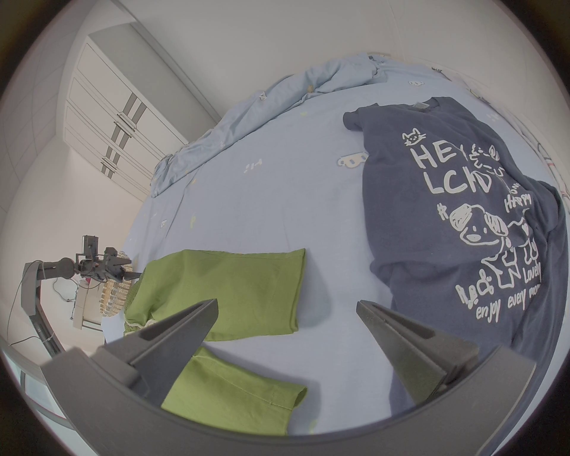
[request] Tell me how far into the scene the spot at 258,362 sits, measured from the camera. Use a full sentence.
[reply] From where the picture was taken, the spot at 258,362 is about 13.4 cm away.
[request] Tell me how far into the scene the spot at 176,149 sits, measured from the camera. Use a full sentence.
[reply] From where the picture was taken, the spot at 176,149 is about 107.4 cm away.
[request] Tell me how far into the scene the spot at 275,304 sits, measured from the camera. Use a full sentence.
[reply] From where the picture was taken, the spot at 275,304 is about 13.6 cm away.
